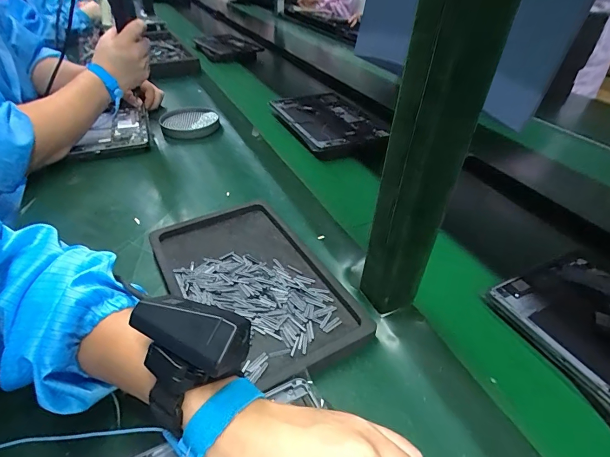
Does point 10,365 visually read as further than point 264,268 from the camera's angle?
No

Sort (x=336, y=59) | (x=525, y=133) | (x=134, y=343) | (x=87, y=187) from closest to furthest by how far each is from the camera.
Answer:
(x=134, y=343) → (x=87, y=187) → (x=525, y=133) → (x=336, y=59)

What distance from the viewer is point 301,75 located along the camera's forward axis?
43.96 inches

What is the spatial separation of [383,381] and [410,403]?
0.091 ft

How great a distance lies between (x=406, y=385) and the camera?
310 millimetres

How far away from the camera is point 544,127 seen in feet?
2.399

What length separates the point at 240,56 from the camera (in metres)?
1.158

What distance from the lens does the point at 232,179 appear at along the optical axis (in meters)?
0.584

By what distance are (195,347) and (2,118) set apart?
0.506m

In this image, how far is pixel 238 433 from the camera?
0.660 feet

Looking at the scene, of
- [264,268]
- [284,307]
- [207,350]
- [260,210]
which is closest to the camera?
[207,350]

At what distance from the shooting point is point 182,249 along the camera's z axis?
42.3cm

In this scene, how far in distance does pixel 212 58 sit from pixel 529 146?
0.916 meters

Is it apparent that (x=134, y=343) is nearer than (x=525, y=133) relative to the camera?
Yes

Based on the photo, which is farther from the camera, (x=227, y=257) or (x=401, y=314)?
(x=227, y=257)

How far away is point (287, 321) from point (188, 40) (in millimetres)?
1205

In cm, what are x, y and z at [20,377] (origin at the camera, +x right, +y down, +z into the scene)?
(-19.5, 10.2, 24.8)

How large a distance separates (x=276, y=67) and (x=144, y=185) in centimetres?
80.9

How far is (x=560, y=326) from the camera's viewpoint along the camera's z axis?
14.17 inches

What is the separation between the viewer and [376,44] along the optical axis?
72.4 centimetres

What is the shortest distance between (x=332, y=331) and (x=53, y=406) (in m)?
0.219

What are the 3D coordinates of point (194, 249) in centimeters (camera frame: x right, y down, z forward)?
(-13.0, 2.5, 42.5)

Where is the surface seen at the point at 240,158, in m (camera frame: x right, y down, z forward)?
(-0.112, -0.122, 0.627)
